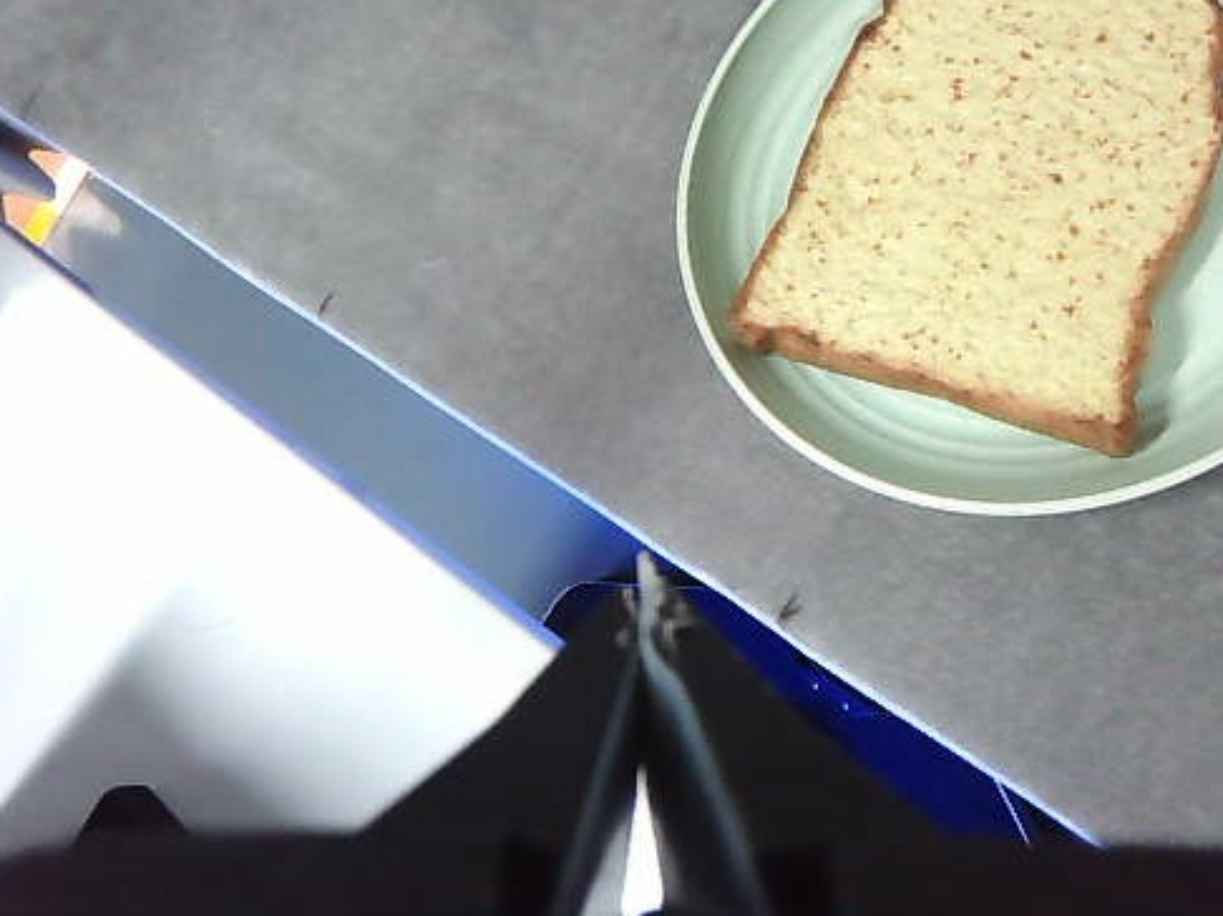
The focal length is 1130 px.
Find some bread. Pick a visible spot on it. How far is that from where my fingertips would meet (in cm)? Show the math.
Where the fingertips would meet: pixel (645, 615), depth ≈ 13.4 cm
Bread: pixel (1002, 174), depth ≈ 32.0 cm
Forward = object depth - fingertip depth = 32.0 - 13.4 = 18.6 cm
Right of the fingertips ≈ 10.0 cm
Down from the fingertips ≈ -8.8 cm
Straight-line distance = sqrt(forward^2 + right^2 + down^2) = sqrt(18.6^2 + 10.0^2 + (-8.8)^2) = 22.9 cm
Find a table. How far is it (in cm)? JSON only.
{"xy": [328, 76], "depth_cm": 46.6}
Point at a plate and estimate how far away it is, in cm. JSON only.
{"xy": [723, 250], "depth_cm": 35.9}
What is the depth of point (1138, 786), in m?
0.289
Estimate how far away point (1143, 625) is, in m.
0.298
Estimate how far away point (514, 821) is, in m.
0.080
